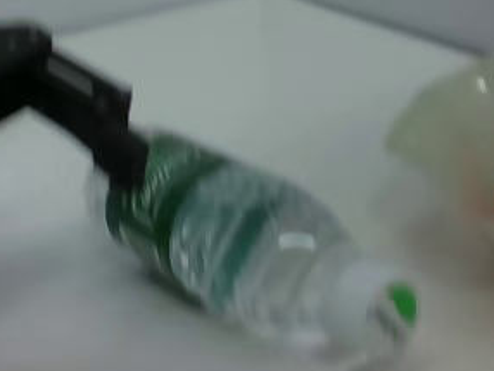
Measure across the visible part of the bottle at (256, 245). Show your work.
Physical span ≈ 6.3 cm
Opposite edges: (212, 314), (297, 184)
Span in pixels = √((297 − 212)² + (314 − 184)²) = 155 px
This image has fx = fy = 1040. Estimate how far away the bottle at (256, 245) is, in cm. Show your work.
Distance = focal length × physical span ÷ span in pixels = 1040 × 6.3 ÷ 155 = 42.3 cm
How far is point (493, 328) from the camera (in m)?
0.405
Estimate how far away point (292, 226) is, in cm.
40.4
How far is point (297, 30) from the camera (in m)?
0.825
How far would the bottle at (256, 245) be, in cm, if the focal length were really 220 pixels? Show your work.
Distance = focal length × physical span ÷ span in pixels = 220 × 6.3 ÷ 155 = 8.9 cm
